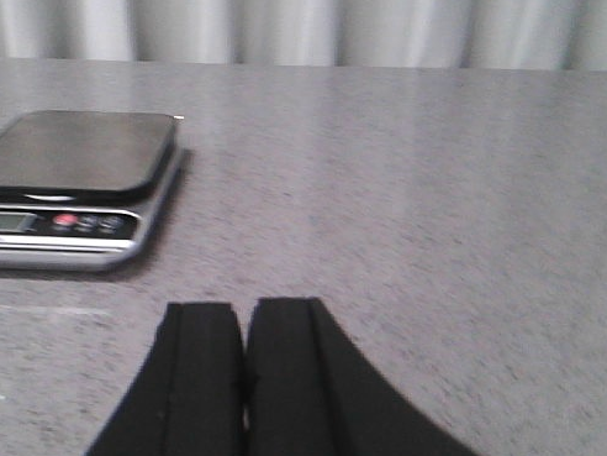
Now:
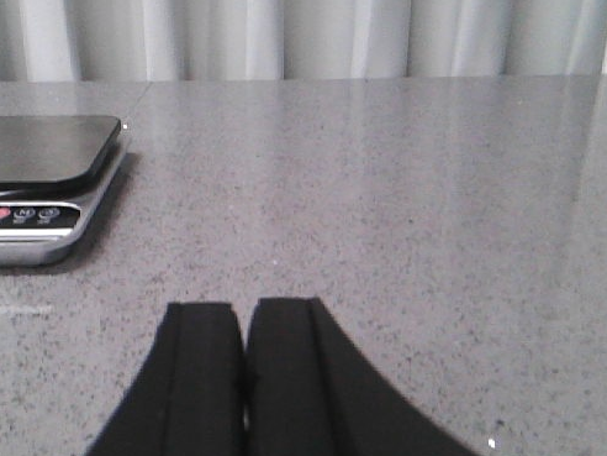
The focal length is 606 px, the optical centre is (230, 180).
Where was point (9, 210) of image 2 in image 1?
[74, 216]
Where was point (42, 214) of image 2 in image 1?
[104, 222]
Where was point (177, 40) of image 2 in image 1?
[231, 23]
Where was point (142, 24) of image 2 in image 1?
[198, 6]
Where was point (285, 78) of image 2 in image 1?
[339, 64]
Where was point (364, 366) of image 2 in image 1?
on the gripper
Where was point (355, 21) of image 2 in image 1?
[414, 9]
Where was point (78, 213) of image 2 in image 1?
[137, 222]
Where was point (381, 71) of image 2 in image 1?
[438, 59]
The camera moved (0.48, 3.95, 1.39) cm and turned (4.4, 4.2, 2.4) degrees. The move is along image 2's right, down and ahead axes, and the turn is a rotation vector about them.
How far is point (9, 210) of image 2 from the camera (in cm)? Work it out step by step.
Same point in image 1: (74, 216)
Lens distortion: small
With the camera's turn undone = (74, 216) rotated by (-4.4, -4.2, -2.4) degrees = (27, 272)
Shift in y = 272 - 210 = 62 px
Pixels from centre = 272 - 180 = 92 px
Depth = (focal length * move down - pixels from centre * move ahead) / shift = (606 * 3.95 - 92 * 1.39) / 62 = (2393.7 - 127.88) / 62 = 2265.82 / 62 = 36.5 cm
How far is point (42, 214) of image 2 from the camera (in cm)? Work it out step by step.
Same point in image 1: (104, 222)
Lens distortion: small
With the camera's turn undone = (104, 222) rotated by (-4.4, -4.2, -2.4) degrees = (58, 277)
Shift in y = 277 - 214 = 63 px
Pixels from centre = 277 - 180 = 97 px
Depth = (focal length * move down - pixels from centre * move ahead) / shift = (606 * 3.95 - 97 * 1.39) / 63 = (2393.7 - 134.83) / 63 = 2258.87 / 63 = 35.9 cm
